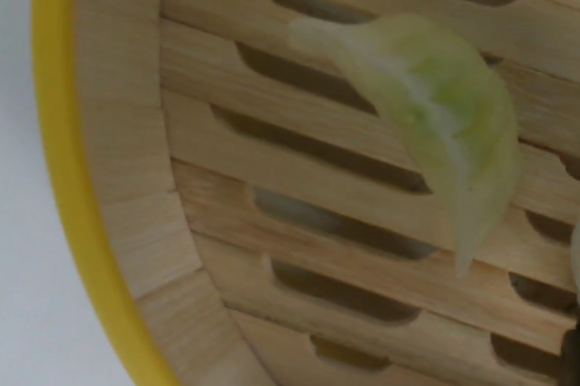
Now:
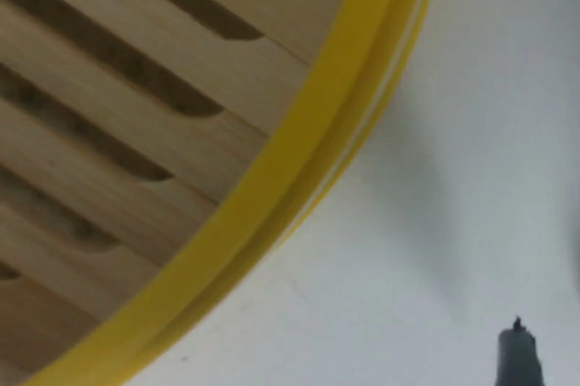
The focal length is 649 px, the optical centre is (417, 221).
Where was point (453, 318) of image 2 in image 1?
out of view
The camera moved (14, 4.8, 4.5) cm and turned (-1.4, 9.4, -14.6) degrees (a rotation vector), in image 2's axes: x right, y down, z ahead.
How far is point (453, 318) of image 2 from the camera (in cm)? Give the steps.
Match in image 1: out of view, so can't triangulate
Depth: about 14.4 cm
